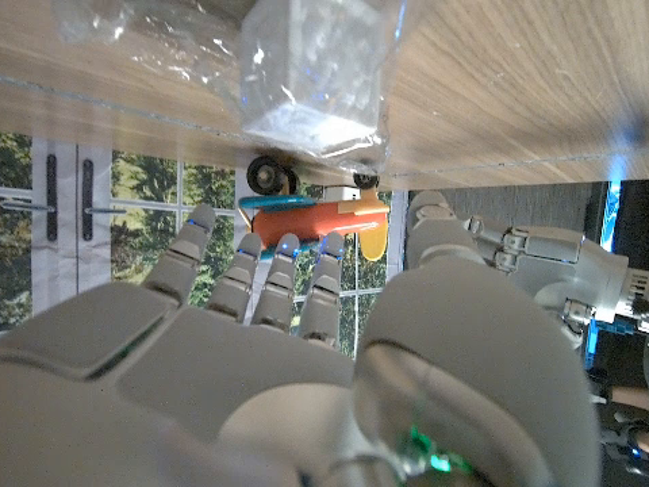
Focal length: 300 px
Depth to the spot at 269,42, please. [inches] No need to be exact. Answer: I'd say 5 in.
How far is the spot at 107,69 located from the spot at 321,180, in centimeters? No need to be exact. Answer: Estimated: 52 cm.
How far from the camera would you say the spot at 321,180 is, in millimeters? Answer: Around 726 mm.
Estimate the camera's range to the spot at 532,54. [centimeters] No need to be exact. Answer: Around 18 cm.
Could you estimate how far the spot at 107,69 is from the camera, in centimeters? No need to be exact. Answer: Maybe 23 cm.
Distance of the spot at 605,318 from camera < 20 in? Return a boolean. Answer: True
